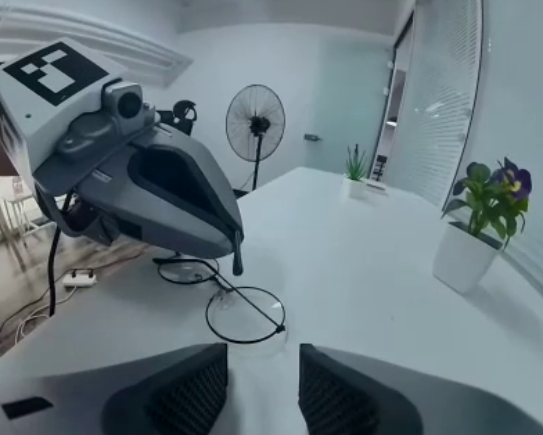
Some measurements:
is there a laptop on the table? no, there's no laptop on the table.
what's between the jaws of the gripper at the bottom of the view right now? nothing, the jaws are empty
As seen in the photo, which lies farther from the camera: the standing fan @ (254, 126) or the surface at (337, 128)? The surface at (337, 128)
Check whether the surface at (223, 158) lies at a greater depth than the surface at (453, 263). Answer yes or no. Yes
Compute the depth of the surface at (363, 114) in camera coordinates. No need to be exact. 2.4 meters
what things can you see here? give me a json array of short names ["white table", "glasses", "standing fan", "potted flower", "small potted green plant", "gripper with a black and white marker", "power strip", "glass door"]
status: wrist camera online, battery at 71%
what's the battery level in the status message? the battery is at 71%.
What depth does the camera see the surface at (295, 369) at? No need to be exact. 0.1 meters
